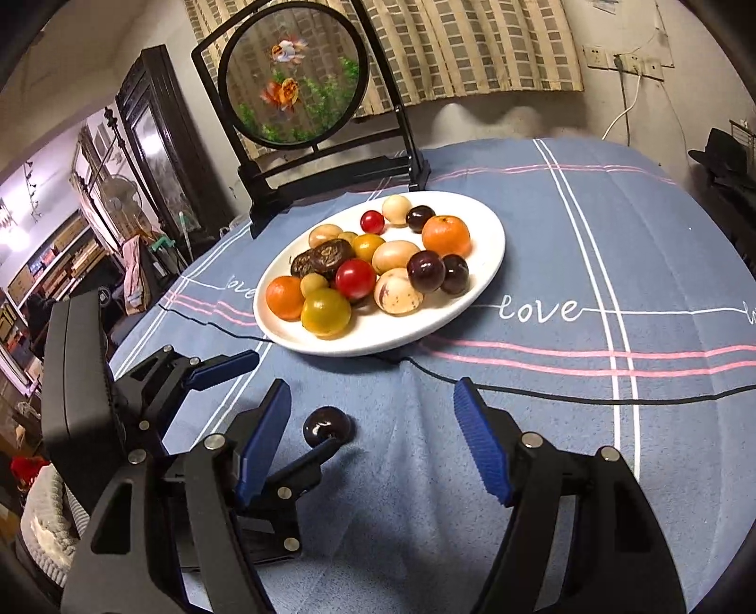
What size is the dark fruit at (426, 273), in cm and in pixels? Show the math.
Real size ~ 3.1 cm
Endpoints: (420, 251), (432, 291)
Size in pixels = sqrt((432 - 420)**2 + (291 - 251)**2) = 42 px
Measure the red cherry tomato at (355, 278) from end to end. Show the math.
Real size ~ 3.3 cm
Endpoints: (337, 289), (373, 269)
Size in pixels = sqrt((373 - 337)**2 + (289 - 269)**2) = 41 px
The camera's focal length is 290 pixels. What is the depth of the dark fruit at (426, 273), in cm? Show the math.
Depth = focal length * real size / size in pixels = 290 * 3.1 / 42 = 21.4 cm
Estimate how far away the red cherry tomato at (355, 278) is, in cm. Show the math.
Depth = focal length * real size / size in pixels = 290 * 3.3 / 41 = 23.3 cm
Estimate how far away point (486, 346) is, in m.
0.19
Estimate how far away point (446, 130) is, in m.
0.91
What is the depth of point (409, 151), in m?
0.41
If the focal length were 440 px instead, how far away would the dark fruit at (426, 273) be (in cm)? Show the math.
Depth = focal length * real size / size in pixels = 440 * 3.1 / 42 = 32.5 cm
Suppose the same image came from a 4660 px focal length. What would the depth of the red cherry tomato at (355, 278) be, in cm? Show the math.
Depth = focal length * real size / size in pixels = 4660 * 3.3 / 41 = 375.1 cm
